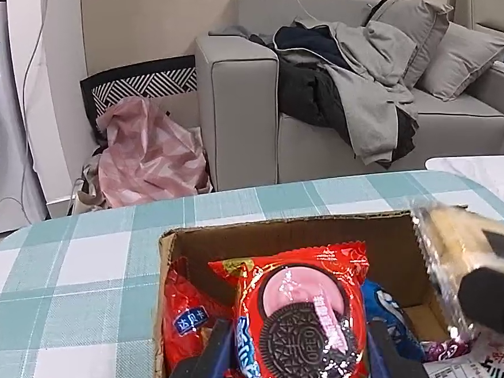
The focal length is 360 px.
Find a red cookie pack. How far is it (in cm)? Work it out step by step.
Location: (301, 329)
Endpoints: (236, 348), (366, 332)
Apparent size = sqrt((366 - 236)**2 + (348 - 332)**2) = 131 px
Real size ~ 4.4 cm
Depth = focal length * real size / apparent size = 360 * 4.4 / 131 = 12.1 cm
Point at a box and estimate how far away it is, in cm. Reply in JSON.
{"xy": [397, 267], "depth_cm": 30.5}
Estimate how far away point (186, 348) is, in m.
0.165
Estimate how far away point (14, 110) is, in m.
1.058
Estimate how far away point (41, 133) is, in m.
1.182
